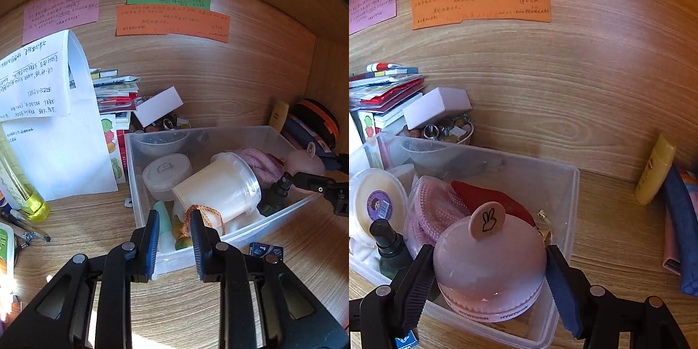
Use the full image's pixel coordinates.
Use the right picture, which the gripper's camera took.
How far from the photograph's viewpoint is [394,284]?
6.6 cm

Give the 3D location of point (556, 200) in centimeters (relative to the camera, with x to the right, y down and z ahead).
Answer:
(3.6, 2.8, 22.9)

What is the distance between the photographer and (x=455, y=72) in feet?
0.928

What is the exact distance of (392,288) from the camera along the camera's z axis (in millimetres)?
62

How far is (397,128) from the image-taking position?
0.265m

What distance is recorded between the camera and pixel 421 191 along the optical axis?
5.33 inches

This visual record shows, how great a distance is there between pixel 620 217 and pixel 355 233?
29.1 centimetres

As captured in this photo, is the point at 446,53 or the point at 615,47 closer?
the point at 615,47

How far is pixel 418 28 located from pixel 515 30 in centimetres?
15.4

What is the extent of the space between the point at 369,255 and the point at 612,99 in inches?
12.69

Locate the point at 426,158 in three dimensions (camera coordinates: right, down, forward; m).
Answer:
(-0.121, -0.022, 0.247)

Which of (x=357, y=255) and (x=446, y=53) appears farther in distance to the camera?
(x=446, y=53)

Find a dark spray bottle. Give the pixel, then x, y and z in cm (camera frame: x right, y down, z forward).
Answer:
(390, 240), at (-7.9, 3.9, 10.4)

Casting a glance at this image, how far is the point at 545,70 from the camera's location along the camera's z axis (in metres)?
0.258

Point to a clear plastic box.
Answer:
[574, 209]

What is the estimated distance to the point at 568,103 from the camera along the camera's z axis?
27.8 cm

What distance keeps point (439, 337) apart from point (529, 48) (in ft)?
1.095

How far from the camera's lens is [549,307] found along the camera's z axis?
0.100 meters

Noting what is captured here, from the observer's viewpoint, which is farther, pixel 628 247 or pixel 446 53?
pixel 446 53

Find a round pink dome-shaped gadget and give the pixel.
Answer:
[489,270]
